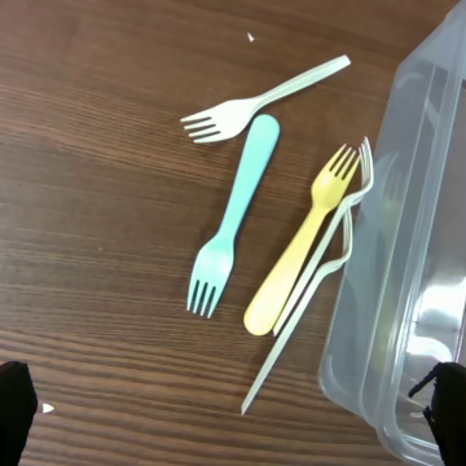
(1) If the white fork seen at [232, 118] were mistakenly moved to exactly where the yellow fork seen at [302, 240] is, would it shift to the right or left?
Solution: Right.
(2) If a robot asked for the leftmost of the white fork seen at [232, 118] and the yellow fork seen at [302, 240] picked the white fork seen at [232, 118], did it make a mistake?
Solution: No.
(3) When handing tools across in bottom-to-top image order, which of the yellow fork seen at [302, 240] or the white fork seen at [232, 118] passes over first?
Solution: The yellow fork.
